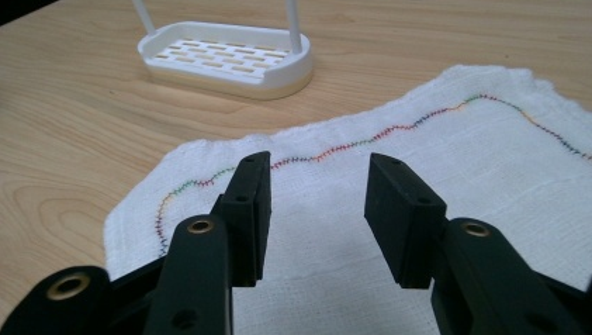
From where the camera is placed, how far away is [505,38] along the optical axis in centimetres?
25.7

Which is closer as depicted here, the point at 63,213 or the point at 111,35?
the point at 63,213

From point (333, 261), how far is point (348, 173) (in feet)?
0.178

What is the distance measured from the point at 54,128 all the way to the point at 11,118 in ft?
0.187

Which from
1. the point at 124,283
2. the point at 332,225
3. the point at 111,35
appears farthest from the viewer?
the point at 111,35

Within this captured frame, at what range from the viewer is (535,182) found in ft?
0.523

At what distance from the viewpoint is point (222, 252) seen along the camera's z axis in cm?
6.2

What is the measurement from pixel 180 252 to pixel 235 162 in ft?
0.447

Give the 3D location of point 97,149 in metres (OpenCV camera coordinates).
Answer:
(-0.147, -0.013, 0.224)

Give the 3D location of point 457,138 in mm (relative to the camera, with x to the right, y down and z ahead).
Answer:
(99, -18, 186)

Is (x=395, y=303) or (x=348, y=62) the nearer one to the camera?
(x=395, y=303)

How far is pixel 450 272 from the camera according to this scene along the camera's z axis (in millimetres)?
65

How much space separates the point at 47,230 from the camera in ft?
0.587

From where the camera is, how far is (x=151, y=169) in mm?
202

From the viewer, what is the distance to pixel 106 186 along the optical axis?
19.7 cm

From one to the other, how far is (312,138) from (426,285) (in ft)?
0.446

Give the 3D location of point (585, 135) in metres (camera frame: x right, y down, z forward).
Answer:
(0.168, -0.018, 0.176)

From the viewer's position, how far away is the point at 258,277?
8.0 cm

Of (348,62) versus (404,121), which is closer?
(404,121)

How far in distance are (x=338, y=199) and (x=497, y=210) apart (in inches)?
3.10

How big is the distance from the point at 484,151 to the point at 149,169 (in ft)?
0.684

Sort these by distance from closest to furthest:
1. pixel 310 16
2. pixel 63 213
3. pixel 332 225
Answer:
1. pixel 332 225
2. pixel 63 213
3. pixel 310 16

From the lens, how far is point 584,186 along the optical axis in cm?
15.4
